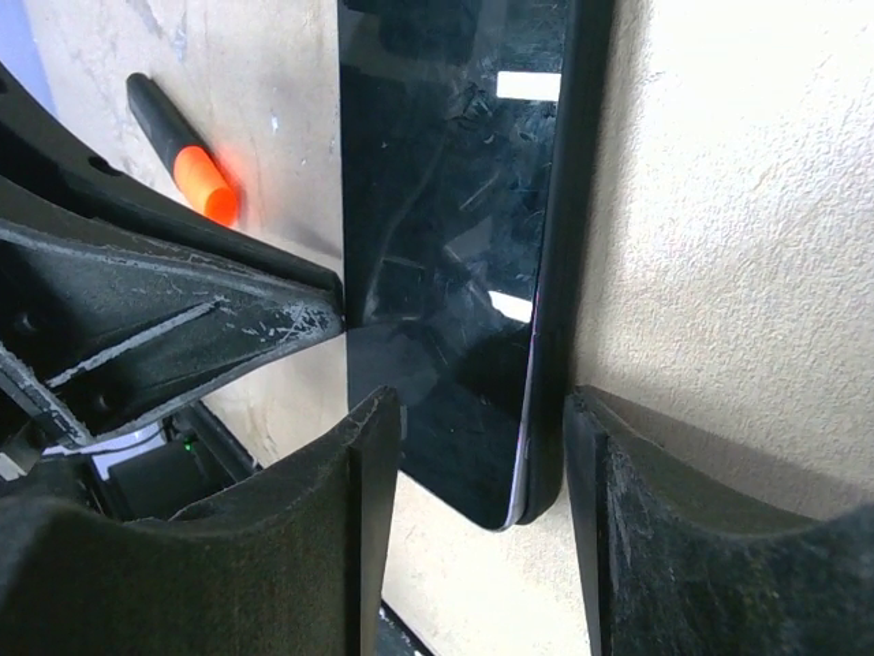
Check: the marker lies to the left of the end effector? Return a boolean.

True

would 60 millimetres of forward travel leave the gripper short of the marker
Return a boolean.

True

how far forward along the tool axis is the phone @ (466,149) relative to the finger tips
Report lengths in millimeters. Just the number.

34

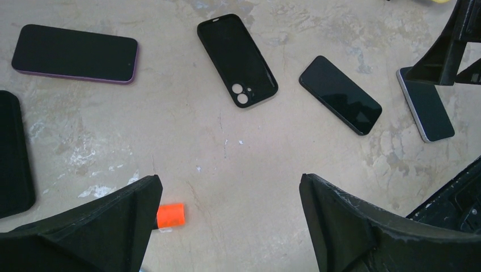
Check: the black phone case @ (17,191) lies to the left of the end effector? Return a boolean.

True

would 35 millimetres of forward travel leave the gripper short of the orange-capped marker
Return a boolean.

True

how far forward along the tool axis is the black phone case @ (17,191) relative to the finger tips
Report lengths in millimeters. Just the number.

60

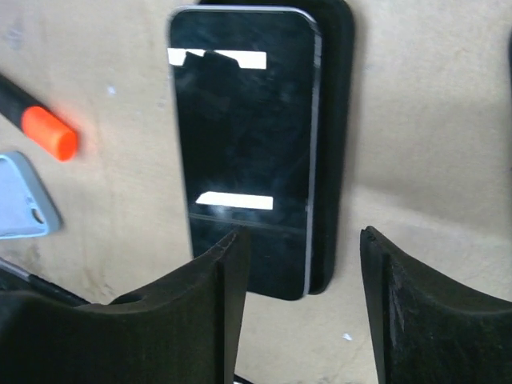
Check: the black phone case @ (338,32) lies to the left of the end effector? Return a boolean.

False

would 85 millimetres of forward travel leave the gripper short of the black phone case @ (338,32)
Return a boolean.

False

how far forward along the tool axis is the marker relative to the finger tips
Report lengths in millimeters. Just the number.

110

